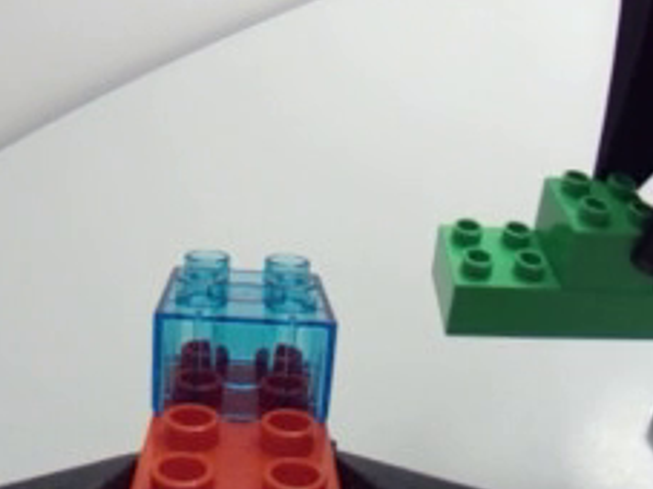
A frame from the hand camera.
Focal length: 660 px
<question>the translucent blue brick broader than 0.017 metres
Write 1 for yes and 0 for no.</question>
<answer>1</answer>
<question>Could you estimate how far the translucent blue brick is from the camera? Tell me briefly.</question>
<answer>Estimated at 0.111 metres.</answer>
